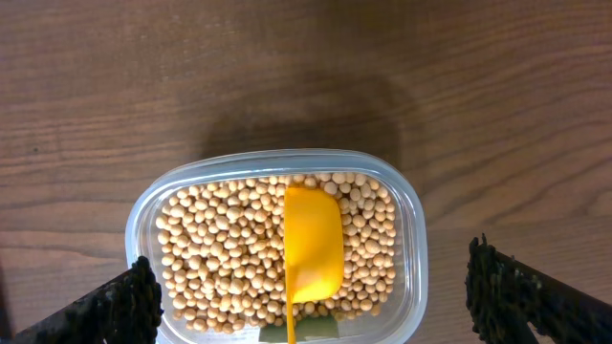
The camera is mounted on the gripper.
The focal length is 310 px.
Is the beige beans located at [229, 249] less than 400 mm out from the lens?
Yes
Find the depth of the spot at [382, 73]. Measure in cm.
It's about 22.1 cm away.
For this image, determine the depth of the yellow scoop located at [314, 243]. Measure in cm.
About 16.4 cm from the camera.
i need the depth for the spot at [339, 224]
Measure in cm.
About 17.2 cm.
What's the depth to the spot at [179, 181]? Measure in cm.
Close to 16.4 cm.
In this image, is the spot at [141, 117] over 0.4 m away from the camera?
No
